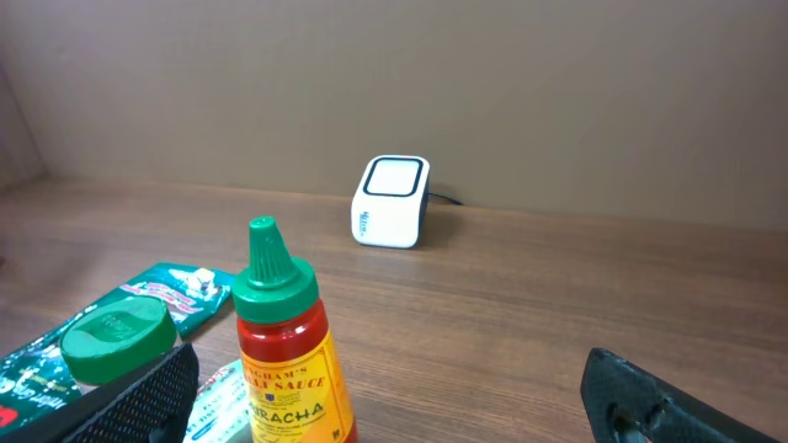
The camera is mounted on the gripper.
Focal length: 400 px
Depth aside, aligning with the green packet near (40,389) needs a move of 27.7cm to the left and 18.0cm down.
The package near (219,411) lies roughly 22.0cm from the fingertips.
With the gripper as reference, the bottle near (299,398) sits to the left.
The forward offset of the green packet near (40,389) from the gripper's fingertips along the approach axis is 15.5cm.
In the end effector's frame, the bottle near (299,398)'s up/down displacement from the approach line is 9.1cm down.
Projected onto the approach axis, the distance from the fingertips to the bottle near (299,398) comes to 7.1cm.
